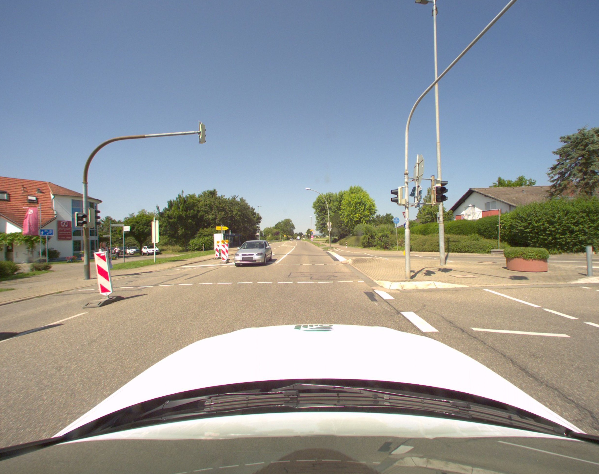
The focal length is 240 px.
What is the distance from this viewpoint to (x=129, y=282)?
9.46 m

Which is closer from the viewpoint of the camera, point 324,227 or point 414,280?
point 414,280

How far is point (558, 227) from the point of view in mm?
13169

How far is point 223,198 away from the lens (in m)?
50.7

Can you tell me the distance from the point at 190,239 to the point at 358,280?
37456 mm

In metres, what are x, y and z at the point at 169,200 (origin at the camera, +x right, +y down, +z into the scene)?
(-21.44, -6.00, 40.15)

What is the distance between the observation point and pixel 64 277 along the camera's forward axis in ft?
39.4

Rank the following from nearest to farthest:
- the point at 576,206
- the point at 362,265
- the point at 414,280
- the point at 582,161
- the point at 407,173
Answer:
the point at 414,280
the point at 407,173
the point at 362,265
the point at 576,206
the point at 582,161

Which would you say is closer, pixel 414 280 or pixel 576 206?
pixel 414 280

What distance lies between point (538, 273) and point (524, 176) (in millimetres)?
58033

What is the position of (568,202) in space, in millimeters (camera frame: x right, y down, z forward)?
(16464, -2057, 13628)

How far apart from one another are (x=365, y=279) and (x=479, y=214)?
2995cm

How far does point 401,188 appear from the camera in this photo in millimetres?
7983

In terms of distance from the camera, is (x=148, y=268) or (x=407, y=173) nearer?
(x=407, y=173)

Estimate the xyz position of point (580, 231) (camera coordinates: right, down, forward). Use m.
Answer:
(16.27, -0.31, 12.89)

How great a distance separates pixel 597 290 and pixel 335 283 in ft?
22.0

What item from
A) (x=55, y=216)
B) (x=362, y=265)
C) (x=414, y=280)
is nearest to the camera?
(x=414, y=280)

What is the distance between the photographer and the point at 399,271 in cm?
955

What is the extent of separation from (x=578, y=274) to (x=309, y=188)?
2574cm

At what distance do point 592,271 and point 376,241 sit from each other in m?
16.7

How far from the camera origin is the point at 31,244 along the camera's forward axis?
88.6 feet

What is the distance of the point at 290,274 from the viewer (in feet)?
31.7

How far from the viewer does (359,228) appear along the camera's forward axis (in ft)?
132
